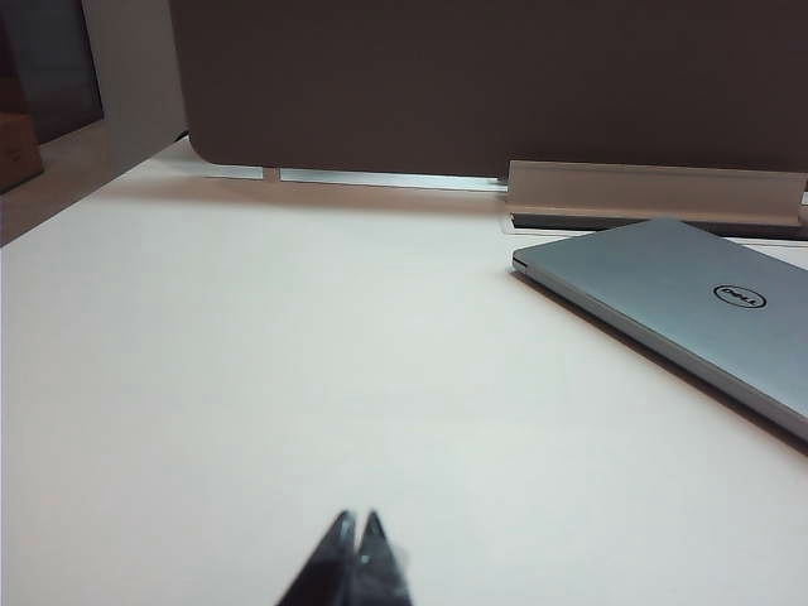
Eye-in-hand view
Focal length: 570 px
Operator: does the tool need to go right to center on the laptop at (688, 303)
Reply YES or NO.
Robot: YES
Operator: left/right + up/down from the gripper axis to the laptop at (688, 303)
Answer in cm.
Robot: You'd move 23.1cm right and 14.9cm down.
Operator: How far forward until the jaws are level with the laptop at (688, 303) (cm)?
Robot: That'd be 35.1cm.
